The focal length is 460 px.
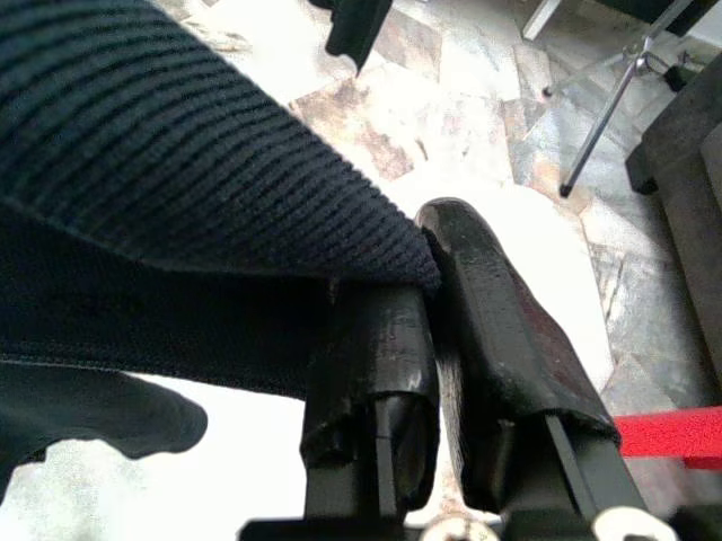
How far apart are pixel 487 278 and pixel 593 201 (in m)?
1.27

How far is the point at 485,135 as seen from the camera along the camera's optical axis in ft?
3.86

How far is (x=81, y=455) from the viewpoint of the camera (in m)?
0.60

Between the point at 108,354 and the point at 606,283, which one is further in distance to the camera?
the point at 606,283

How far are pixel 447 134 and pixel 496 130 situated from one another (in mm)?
161

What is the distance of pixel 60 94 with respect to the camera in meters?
0.06

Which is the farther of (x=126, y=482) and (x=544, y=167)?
(x=544, y=167)

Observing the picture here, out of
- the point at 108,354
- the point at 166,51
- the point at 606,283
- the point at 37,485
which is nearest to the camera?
the point at 166,51

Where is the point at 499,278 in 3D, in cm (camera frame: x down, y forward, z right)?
(0.2, 6.4, 2.0)

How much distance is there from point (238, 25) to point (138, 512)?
3.462 feet

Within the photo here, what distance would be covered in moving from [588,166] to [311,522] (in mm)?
1379

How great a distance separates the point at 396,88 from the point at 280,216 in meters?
1.20

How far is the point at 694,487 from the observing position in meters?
0.89

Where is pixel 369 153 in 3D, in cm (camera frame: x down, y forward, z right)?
(-25.0, 102.6, 2.1)

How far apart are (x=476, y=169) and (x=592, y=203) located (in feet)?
1.09

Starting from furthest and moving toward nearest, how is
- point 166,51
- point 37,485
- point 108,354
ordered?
point 37,485, point 108,354, point 166,51

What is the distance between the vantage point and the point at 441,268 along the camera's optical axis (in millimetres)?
69

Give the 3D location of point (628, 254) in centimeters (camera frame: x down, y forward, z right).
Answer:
(-2.7, 111.8, 66.2)

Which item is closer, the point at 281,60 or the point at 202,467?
the point at 202,467

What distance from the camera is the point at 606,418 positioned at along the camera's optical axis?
6.3cm

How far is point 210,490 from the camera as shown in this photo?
0.63 m

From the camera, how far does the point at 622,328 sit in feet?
3.28

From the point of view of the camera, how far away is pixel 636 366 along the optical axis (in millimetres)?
962
